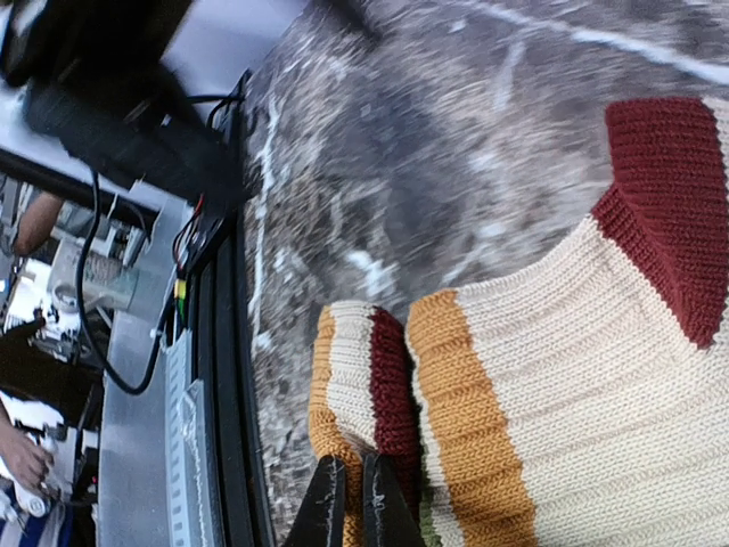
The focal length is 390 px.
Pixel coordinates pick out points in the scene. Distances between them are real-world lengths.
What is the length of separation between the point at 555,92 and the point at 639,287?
0.059 metres

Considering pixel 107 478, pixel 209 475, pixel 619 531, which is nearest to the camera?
pixel 619 531

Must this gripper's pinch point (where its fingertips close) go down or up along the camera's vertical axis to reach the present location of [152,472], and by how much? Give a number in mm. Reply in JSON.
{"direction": "down", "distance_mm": 97}

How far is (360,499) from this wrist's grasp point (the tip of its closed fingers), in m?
0.013

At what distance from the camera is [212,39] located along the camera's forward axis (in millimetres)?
425

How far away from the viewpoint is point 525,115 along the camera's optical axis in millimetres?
95

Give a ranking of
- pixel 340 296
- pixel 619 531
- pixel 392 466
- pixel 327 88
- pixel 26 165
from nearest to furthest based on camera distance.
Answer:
pixel 619 531
pixel 392 466
pixel 340 296
pixel 327 88
pixel 26 165

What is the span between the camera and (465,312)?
86mm

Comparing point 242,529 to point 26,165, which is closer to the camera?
point 242,529

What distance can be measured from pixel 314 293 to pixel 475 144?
0.078 meters

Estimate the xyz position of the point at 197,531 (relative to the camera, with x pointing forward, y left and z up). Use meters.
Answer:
(0.164, 0.082, -0.135)

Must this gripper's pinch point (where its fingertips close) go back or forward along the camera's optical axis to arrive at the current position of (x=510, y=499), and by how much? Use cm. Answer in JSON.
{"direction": "back", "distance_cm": 2.7}

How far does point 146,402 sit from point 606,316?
340mm

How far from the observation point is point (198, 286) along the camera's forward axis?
0.865 ft

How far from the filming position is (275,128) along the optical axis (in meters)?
0.238

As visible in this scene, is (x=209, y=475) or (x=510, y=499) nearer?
(x=510, y=499)

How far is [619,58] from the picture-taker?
2.94 inches

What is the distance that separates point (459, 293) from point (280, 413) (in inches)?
3.48

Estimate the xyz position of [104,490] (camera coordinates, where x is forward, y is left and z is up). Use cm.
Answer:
(41.4, 35.2, -30.5)

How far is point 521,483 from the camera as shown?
0.066m

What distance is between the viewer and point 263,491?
0.445 feet

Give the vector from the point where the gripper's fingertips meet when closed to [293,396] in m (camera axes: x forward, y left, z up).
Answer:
(0.045, 0.023, 0.007)

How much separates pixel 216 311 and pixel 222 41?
39.9 cm

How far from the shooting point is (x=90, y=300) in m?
0.490

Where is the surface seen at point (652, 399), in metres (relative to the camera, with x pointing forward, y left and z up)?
(0.054, -0.054, -0.023)

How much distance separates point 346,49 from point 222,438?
0.216 meters
